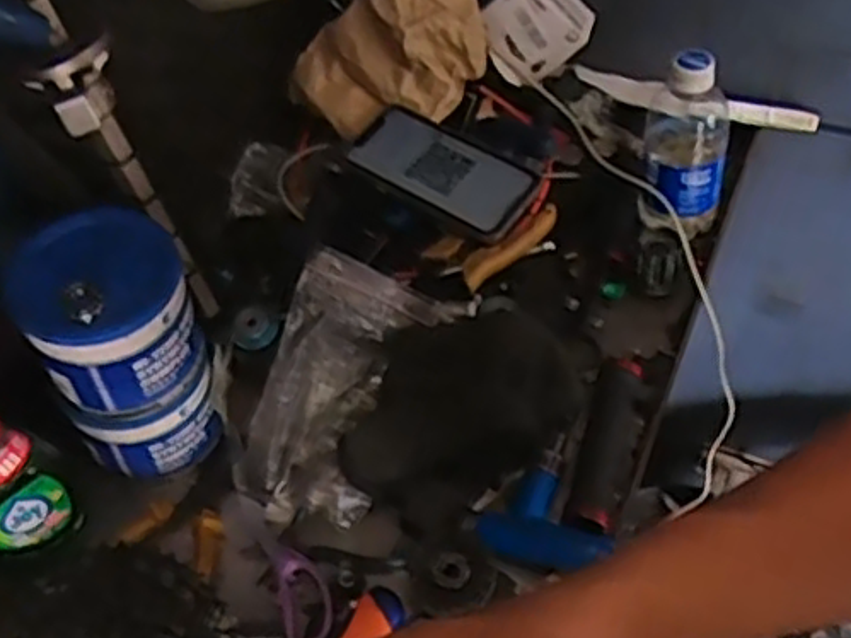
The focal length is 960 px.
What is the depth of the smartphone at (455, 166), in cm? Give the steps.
Edges: (368, 131), (523, 215)
Real size across the line of sight ≈ 13.8 cm
Apparent size = √((523 - 368)² + (215 - 131)²) = 176 px
Distance = focal length · real size / apparent size = 960 · 13.8 / 176 = 75.3 cm
